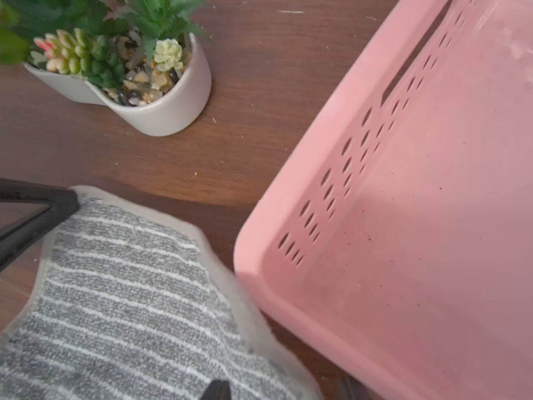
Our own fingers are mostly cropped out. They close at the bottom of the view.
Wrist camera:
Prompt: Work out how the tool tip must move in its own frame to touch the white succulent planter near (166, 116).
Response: Left by 7.6cm, up by 6.3cm and forward by 15.6cm

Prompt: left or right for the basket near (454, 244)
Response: Right

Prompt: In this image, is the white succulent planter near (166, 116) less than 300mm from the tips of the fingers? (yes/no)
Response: Yes

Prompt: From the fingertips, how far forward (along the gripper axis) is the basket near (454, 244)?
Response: 8.9cm

